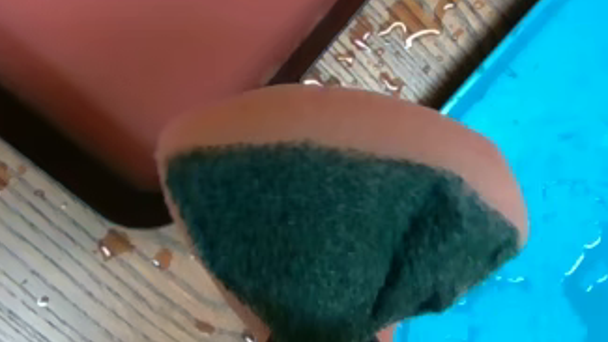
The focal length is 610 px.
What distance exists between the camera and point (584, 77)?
27.0cm

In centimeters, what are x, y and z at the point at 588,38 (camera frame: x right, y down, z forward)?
(12.8, -6.0, 26.7)

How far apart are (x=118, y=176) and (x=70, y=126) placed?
28 mm

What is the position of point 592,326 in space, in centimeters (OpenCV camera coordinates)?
(14.0, 7.5, 29.4)

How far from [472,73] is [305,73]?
0.241 feet

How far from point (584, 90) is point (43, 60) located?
0.766 ft

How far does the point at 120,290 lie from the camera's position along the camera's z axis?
0.273m

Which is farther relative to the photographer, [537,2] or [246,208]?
[537,2]

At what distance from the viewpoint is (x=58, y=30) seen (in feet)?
0.792

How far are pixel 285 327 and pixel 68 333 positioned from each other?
23.2 cm

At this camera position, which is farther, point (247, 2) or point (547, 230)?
point (547, 230)

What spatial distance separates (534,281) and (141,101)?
19.6 cm

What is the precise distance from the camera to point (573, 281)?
0.946ft

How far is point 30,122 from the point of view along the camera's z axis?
0.788ft

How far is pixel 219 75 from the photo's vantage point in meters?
0.251

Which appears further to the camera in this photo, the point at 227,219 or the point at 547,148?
the point at 547,148

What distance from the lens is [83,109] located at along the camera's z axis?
9.75 inches

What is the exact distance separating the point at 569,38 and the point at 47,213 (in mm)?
242

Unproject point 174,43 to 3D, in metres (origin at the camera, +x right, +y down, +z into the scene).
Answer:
(-0.052, -0.052, 0.247)

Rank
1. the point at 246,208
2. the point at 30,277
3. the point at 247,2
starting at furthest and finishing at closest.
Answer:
the point at 30,277
the point at 247,2
the point at 246,208

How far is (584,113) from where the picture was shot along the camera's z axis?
10.77 inches

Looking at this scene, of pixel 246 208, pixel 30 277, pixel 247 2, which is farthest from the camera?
pixel 30 277

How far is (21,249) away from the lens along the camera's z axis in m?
0.265
